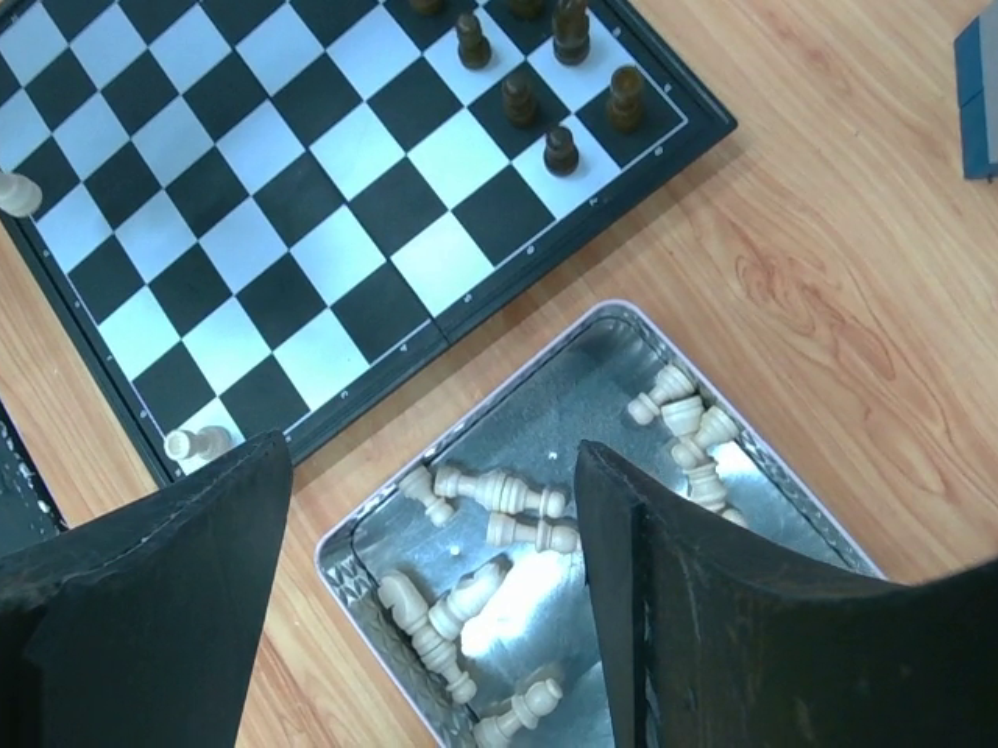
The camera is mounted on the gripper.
1. Are the gripper fingertips closer than 0.09 m to the black-and-white checked board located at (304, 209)?
No.
